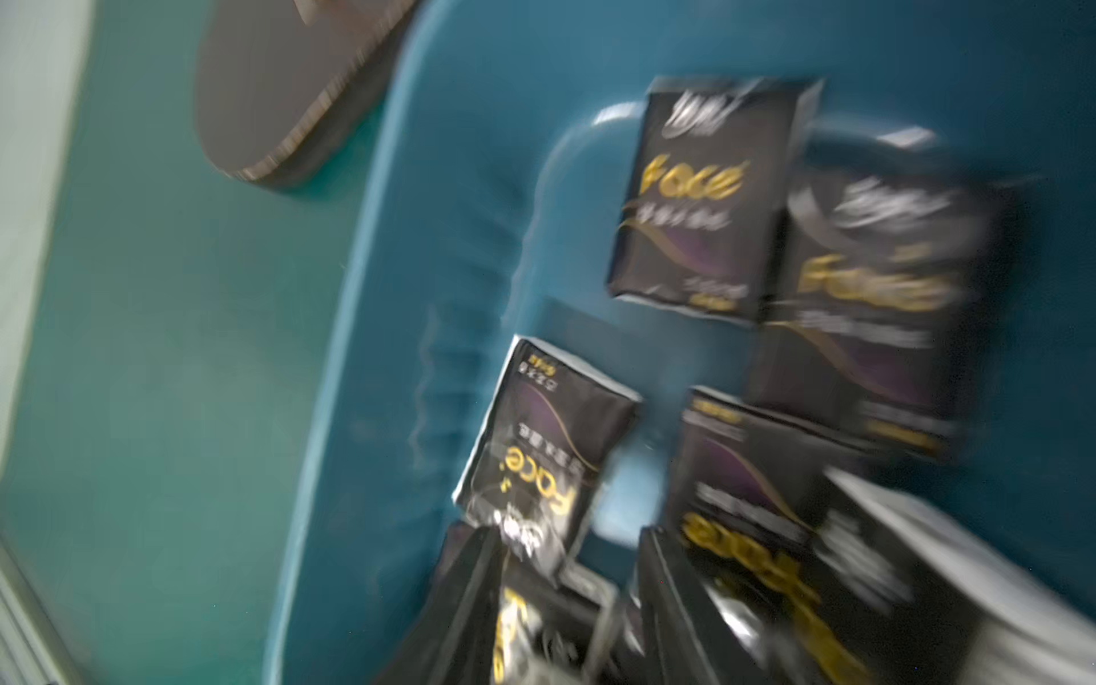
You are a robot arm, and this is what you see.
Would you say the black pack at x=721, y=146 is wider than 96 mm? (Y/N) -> N
